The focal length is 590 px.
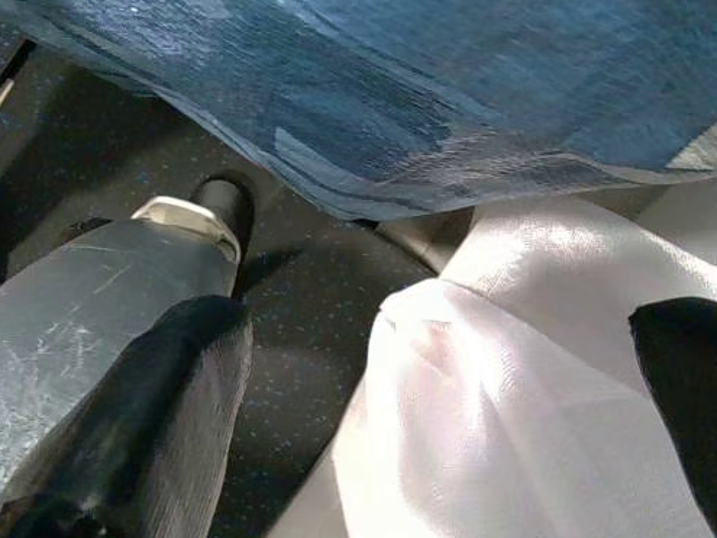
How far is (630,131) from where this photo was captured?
0.127 meters

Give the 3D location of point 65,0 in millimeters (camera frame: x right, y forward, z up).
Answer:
(-88, 174, 81)

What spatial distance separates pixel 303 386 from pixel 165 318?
1.913ft

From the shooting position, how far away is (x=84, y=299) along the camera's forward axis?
5.85 inches

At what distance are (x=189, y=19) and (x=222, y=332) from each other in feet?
0.330

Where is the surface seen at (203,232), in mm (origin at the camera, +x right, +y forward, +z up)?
(-77, 292, 18)

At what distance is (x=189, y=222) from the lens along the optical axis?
11.37 inches

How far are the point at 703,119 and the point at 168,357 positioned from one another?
10.7 cm

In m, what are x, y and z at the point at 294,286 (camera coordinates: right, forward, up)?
(-0.068, 0.625, -0.018)

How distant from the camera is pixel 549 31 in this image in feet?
0.343

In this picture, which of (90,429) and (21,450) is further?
(21,450)

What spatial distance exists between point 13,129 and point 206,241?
40.2cm

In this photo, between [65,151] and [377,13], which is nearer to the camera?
[377,13]

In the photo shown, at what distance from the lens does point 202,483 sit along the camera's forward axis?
0.264 ft

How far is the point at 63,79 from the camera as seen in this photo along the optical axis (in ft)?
1.807

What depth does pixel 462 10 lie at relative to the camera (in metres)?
0.105

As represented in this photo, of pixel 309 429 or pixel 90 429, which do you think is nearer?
pixel 90 429

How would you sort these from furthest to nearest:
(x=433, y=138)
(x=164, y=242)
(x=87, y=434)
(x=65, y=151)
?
(x=65, y=151) → (x=164, y=242) → (x=433, y=138) → (x=87, y=434)

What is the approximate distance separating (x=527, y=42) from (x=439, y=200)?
15.5 centimetres

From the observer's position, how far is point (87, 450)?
0.062 meters

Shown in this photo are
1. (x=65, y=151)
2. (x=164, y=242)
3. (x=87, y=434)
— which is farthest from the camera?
(x=65, y=151)

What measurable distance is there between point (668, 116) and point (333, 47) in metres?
0.072

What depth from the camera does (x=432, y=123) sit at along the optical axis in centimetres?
15.1
